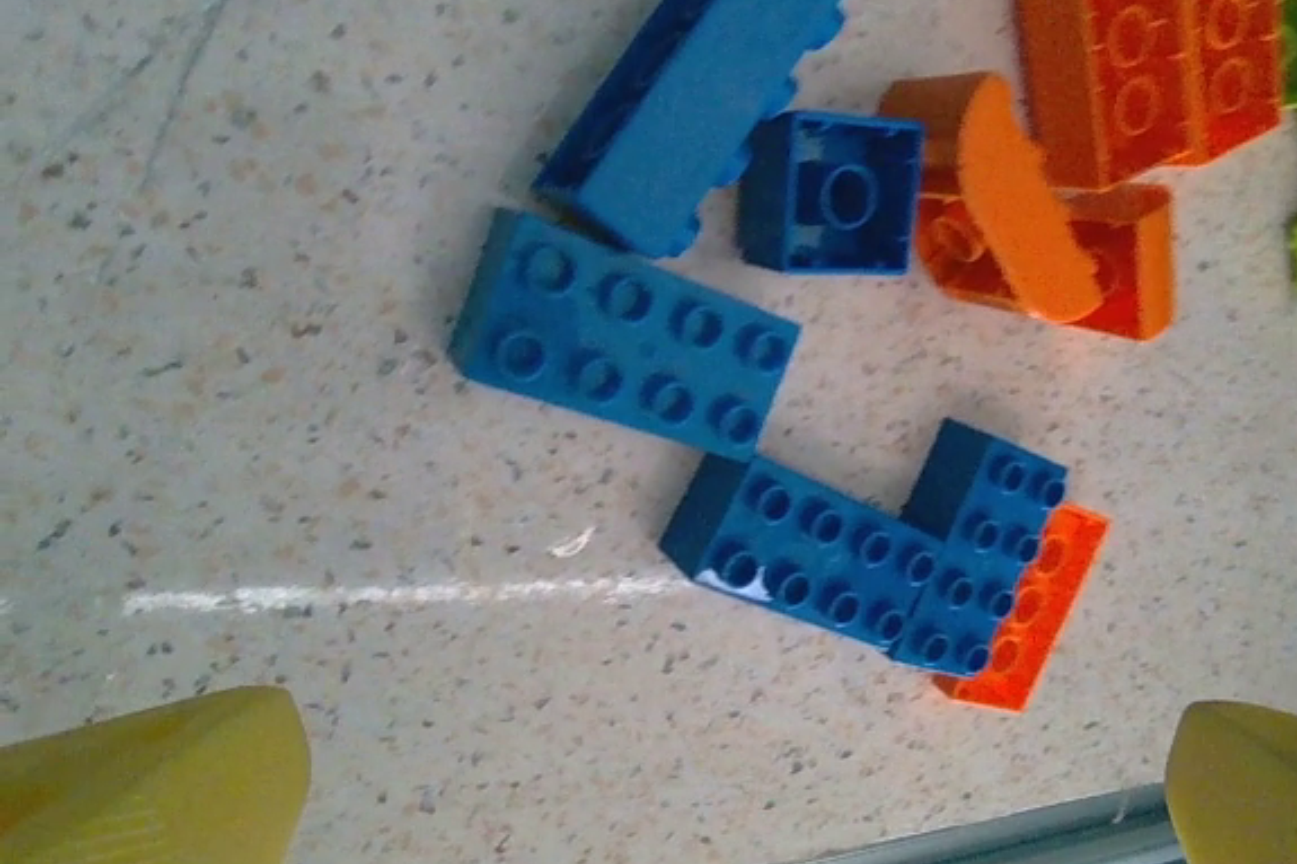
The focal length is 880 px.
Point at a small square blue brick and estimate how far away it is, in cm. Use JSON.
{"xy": [831, 195], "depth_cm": 18.7}
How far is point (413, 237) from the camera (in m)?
0.165
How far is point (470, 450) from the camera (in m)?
0.181
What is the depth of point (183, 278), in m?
0.150
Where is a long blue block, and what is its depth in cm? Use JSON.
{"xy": [695, 71], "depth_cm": 14.9}
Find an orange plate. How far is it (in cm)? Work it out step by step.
Position in the image: (1050, 601)
Endpoints: (969, 705), (1105, 519)
Size in the image = sqrt((1105 - 969)^2 + (705 - 519)^2) = 230 px
Actual size: about 6.7 cm
Distance from the camera = focal length * actual size / size in the image = 880 * 6.7 / 230 = 25.6 cm
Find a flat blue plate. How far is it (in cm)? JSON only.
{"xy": [621, 330], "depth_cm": 16.9}
